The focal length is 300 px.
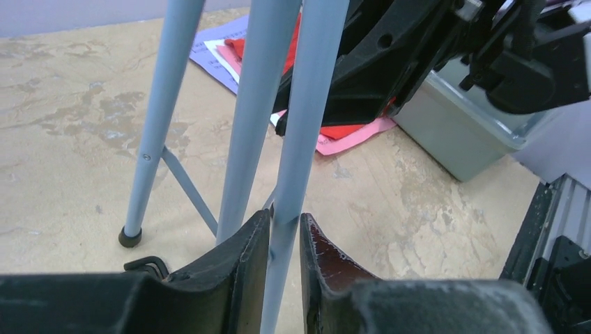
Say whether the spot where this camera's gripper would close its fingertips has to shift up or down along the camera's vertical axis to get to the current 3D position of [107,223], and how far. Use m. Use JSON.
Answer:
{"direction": "down", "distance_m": 0.031}

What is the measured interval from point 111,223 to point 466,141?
0.48m

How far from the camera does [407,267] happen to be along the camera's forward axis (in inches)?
14.56

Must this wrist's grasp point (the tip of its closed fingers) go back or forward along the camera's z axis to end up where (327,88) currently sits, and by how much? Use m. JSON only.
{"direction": "back", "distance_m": 0.030}

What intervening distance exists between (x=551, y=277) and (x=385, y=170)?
0.880 feet

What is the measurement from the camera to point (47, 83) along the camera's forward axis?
0.39 m

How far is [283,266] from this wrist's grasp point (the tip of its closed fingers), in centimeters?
3.0

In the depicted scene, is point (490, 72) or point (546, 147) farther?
point (546, 147)

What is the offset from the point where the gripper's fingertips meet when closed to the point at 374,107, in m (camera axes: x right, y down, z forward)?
(0.061, -0.068, 0.067)

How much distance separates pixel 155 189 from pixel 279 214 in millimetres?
254

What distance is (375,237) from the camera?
385mm

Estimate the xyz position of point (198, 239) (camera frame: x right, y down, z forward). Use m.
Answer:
(-0.107, 0.076, 0.320)

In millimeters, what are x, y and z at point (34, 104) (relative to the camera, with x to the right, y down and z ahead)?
(-327, -79, 367)

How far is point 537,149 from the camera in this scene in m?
0.61

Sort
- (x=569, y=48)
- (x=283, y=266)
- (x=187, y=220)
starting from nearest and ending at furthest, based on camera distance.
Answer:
(x=283, y=266)
(x=569, y=48)
(x=187, y=220)

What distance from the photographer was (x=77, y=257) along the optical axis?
27.7cm

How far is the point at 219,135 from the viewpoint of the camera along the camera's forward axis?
0.42 meters

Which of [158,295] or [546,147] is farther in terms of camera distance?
[546,147]

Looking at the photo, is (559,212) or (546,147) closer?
(559,212)

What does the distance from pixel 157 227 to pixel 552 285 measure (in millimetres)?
509

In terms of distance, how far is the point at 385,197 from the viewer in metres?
0.43

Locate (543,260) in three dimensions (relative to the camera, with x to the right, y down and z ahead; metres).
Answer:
(0.360, 0.136, 0.437)

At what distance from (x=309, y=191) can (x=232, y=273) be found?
12.71 inches

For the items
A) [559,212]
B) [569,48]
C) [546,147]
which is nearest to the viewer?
[569,48]

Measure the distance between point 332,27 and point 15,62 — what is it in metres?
0.50

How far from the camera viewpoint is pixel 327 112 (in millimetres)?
204

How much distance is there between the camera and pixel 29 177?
1.019 feet
